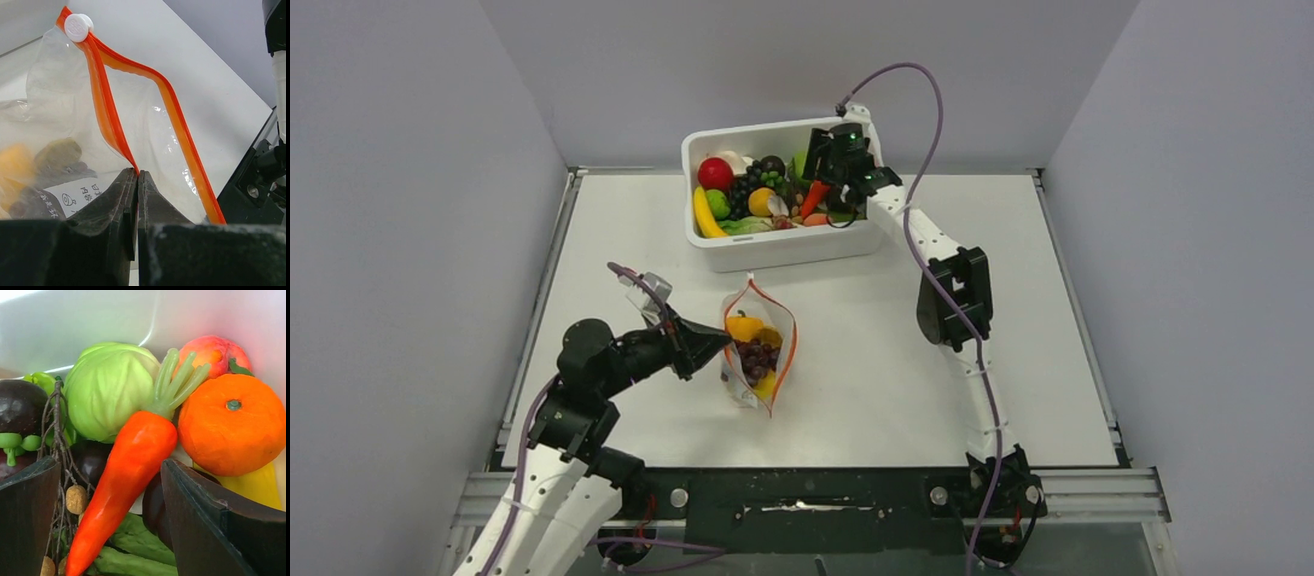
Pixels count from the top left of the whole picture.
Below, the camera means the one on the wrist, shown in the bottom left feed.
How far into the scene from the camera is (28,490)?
95 mm

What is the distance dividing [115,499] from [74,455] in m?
0.063

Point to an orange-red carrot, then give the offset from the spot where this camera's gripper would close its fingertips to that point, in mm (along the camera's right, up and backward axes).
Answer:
(125, 469), offset (6, -9, -44)

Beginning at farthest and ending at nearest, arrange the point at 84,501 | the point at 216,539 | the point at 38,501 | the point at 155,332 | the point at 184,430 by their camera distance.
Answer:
the point at 155,332
the point at 84,501
the point at 184,430
the point at 38,501
the point at 216,539

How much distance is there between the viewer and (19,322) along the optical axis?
0.208 m

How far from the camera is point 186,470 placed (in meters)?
0.126

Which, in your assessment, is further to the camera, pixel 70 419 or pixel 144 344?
pixel 144 344

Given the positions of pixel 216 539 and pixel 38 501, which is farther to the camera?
pixel 38 501

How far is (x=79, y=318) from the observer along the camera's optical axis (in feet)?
0.695

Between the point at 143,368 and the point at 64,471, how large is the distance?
4.27 inches

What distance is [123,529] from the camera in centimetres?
21.9

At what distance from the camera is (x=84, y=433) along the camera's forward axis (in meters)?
0.220

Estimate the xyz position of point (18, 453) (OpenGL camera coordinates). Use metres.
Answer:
(-0.114, -0.019, -0.222)

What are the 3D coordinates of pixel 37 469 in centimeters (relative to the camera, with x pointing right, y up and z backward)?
(-4.9, -1.7, -11.4)

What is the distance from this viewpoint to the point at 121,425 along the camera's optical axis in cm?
21.0

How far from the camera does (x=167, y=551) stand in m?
0.209

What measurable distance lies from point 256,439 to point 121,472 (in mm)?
93
